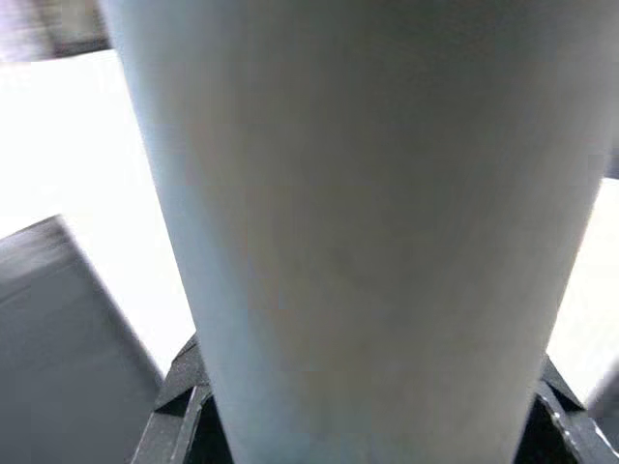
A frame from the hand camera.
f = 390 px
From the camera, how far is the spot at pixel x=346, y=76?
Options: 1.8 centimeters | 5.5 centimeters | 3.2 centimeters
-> 3.2 centimeters
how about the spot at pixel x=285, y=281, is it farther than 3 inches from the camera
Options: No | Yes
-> No
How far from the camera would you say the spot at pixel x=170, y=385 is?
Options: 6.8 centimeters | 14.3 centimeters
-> 6.8 centimeters
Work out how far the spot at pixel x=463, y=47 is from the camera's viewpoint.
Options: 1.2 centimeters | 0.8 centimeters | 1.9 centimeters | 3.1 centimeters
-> 3.1 centimeters
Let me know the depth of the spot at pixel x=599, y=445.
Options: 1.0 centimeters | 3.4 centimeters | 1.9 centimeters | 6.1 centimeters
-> 6.1 centimeters
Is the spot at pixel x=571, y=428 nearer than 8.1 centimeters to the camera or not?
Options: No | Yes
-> Yes
